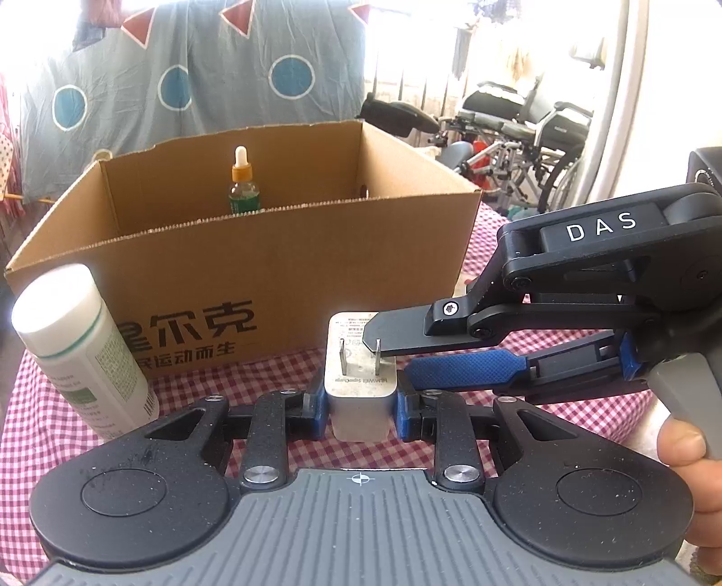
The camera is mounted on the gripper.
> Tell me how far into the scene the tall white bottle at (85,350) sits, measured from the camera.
About 4.2 in
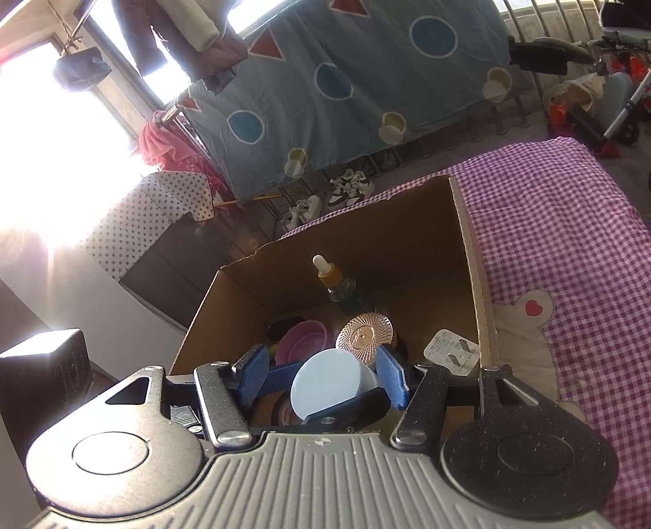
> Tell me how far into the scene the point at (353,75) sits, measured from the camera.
About 45.5 in
